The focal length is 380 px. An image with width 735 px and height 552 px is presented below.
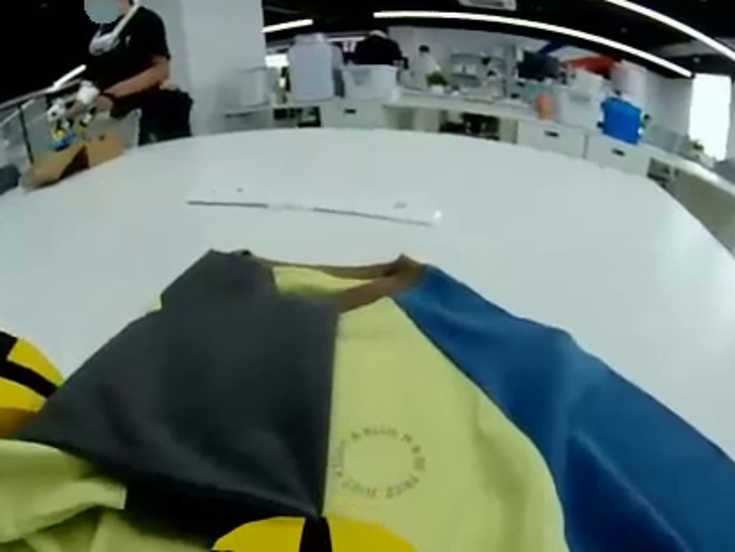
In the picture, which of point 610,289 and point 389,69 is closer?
point 610,289

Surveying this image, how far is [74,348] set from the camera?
0.608 feet

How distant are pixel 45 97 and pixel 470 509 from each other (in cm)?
642.2

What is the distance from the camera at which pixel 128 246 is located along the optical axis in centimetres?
32.4

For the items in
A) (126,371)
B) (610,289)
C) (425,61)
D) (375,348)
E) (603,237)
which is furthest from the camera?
(425,61)

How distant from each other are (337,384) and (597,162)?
7.239ft

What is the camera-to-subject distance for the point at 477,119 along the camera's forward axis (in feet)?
14.281

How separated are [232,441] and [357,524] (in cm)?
5.3

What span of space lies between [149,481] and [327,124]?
2.348 m

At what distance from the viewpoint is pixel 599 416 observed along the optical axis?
5.67 inches

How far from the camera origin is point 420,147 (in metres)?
0.691

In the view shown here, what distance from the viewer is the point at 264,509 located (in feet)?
0.314

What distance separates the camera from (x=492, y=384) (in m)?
0.161

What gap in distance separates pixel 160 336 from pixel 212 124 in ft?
8.977

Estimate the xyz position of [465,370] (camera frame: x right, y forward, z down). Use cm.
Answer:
(4.7, 17.1, 4.2)

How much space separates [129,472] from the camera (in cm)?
9.4

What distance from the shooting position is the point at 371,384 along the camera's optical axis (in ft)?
0.535

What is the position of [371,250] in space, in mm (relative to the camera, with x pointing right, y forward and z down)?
(4, 294, -20)

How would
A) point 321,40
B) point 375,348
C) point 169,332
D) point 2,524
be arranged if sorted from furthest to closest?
1. point 321,40
2. point 375,348
3. point 169,332
4. point 2,524

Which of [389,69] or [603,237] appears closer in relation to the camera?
[603,237]

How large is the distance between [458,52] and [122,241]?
21.638 feet

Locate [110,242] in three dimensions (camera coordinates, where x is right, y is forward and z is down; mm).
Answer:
(-269, 338, -46)

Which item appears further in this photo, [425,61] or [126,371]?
[425,61]
